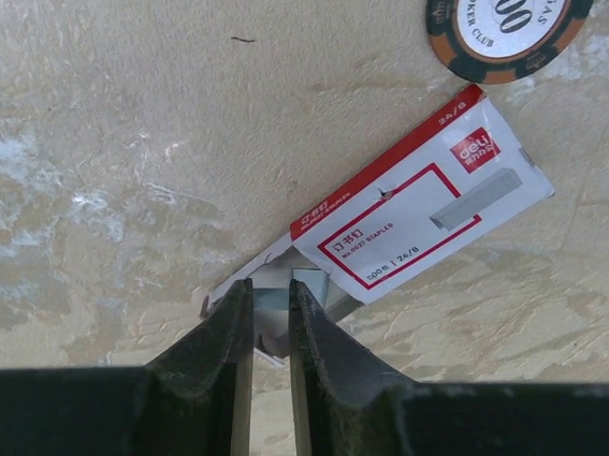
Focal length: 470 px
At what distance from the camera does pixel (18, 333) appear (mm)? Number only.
179

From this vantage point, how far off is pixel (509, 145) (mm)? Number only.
129

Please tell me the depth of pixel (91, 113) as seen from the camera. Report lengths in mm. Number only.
129

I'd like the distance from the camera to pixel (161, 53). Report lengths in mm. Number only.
121

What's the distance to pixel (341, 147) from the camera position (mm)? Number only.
140

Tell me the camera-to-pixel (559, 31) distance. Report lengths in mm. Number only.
121

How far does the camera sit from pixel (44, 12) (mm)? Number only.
113

